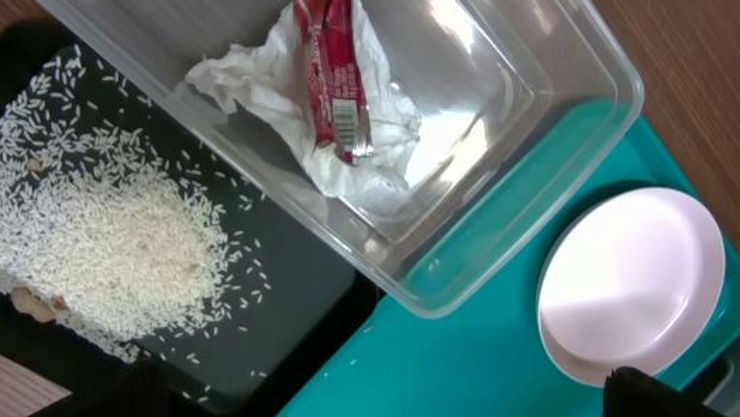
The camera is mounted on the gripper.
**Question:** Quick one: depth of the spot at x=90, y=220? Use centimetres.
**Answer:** 31 centimetres

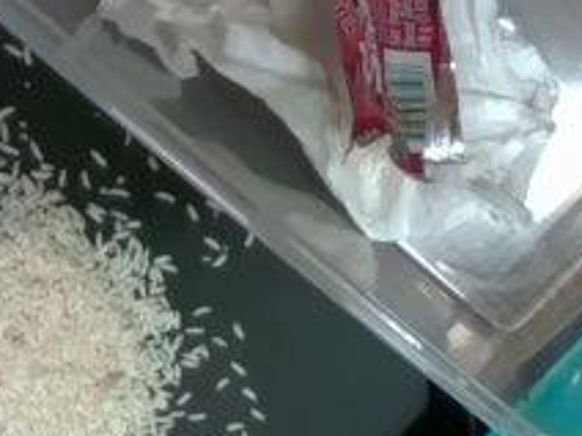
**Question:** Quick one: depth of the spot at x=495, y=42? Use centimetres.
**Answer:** 30 centimetres

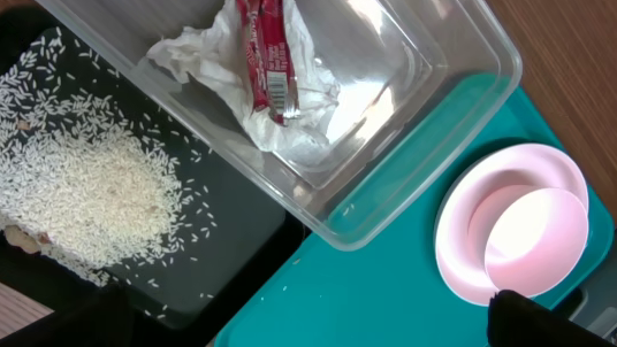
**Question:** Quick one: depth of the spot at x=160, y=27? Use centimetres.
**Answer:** 29 centimetres

